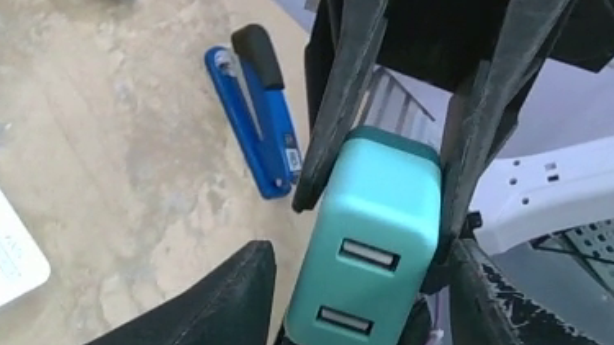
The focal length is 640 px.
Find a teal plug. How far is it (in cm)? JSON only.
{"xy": [375, 237], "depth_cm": 13.1}
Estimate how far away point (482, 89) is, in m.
0.154
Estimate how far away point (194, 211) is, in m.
0.494
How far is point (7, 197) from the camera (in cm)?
39.5
